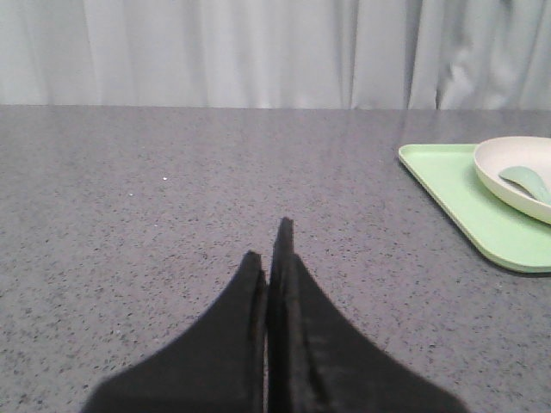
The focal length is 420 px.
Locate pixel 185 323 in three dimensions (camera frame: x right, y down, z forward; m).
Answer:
(-0.065, 0.097, 0.304)

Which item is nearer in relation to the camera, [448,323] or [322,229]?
[448,323]

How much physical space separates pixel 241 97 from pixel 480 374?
594 mm

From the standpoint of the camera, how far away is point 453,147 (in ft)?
1.977

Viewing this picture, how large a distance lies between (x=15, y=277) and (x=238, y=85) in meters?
0.500

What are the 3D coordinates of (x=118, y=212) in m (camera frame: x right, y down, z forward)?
(-0.162, 0.025, 0.434)

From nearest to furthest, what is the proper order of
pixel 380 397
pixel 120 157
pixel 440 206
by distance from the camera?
1. pixel 380 397
2. pixel 440 206
3. pixel 120 157

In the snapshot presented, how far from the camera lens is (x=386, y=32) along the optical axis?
0.728 m

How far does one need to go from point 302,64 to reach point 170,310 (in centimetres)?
54.3

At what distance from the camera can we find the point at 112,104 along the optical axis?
29.12 inches

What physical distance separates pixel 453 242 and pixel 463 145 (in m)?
0.245

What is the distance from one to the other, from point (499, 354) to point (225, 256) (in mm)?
221

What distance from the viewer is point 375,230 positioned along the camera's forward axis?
1.389 ft

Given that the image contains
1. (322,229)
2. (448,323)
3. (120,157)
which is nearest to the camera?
(448,323)

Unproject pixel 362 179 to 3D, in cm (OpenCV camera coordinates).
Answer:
(10.7, -1.0, 52.6)

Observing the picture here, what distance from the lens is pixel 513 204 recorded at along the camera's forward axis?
1.470 ft

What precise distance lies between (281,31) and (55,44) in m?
0.367

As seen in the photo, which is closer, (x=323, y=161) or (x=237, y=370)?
(x=237, y=370)

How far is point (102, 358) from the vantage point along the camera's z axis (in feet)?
0.905

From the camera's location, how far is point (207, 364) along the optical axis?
65mm

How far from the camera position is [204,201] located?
461 millimetres

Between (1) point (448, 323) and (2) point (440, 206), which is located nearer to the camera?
(1) point (448, 323)

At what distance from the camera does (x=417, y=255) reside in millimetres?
388
